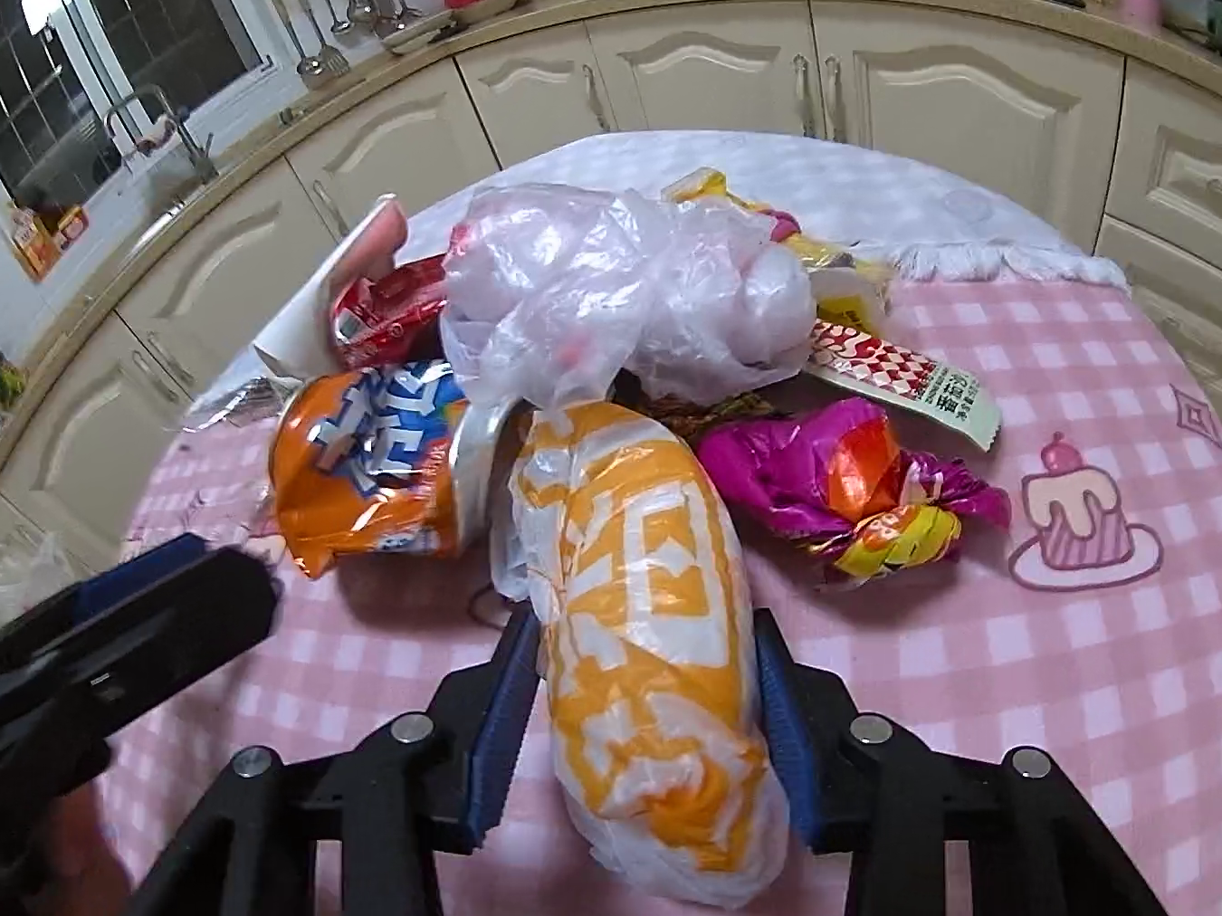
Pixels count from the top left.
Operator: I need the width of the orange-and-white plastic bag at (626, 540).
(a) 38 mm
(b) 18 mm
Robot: a
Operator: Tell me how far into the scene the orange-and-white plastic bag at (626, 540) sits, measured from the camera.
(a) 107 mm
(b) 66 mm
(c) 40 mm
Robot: a
